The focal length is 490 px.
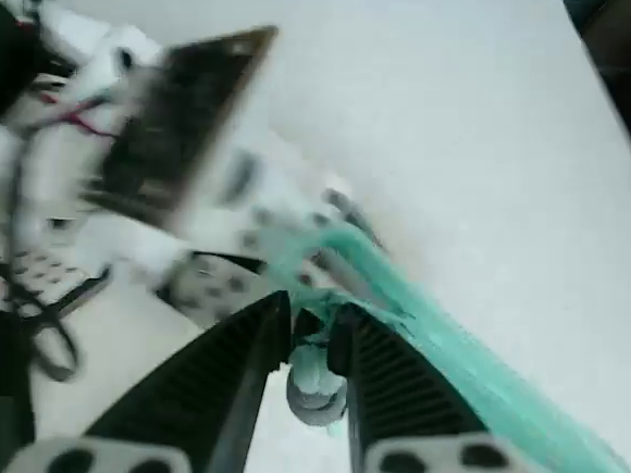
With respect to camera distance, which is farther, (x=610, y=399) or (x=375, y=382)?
(x=610, y=399)

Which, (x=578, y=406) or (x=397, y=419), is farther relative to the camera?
(x=578, y=406)

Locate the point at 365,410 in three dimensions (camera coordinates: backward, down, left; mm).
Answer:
(-89, 32, -9)

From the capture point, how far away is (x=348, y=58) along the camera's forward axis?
38.4cm

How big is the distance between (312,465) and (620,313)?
28.0cm

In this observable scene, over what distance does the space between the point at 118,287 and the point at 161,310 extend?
0.097 feet

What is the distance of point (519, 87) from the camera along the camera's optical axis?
427 millimetres

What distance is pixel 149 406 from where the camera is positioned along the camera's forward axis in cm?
8.7

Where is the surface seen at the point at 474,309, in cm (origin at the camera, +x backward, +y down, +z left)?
(-36.9, 5.5, -11.9)

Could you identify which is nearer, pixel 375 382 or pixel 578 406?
pixel 375 382

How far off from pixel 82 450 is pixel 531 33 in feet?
1.600

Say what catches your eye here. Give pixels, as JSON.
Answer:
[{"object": "teal zip", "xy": [444, 344]}]

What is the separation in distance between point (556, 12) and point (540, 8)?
0.060 feet

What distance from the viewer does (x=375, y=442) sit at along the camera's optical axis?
3.22 inches

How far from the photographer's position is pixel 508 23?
440 mm

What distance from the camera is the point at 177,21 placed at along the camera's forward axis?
0.349m

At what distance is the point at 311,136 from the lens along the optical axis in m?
0.361

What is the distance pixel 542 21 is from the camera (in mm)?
453
